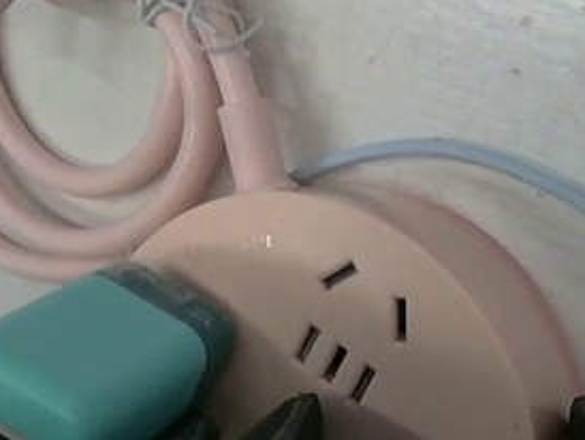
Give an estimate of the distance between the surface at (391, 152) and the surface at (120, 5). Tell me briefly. The real-world distance between the surface at (391, 152) and the surface at (120, 5) is approximately 7.7 cm.
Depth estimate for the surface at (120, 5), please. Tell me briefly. From the viewpoint of this photo, the surface at (120, 5) is 20.7 cm away.
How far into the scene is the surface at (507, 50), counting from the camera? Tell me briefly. In this image, the depth of the surface at (507, 50) is roughly 15.6 cm.
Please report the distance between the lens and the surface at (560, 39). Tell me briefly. The camera sees the surface at (560, 39) at a depth of 15.0 cm.
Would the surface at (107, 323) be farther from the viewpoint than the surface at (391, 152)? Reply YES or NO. NO
